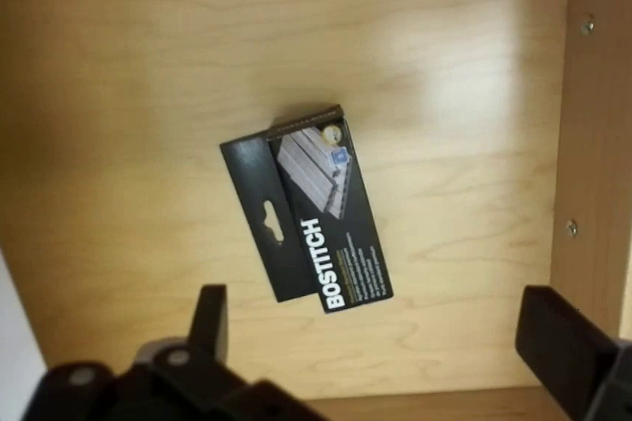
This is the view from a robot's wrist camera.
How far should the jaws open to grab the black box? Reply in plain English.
Something like 7.0 cm.

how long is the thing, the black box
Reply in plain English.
Roughly 11.7 cm.

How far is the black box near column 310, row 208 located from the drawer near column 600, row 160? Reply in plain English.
Approximately 14.3 cm.

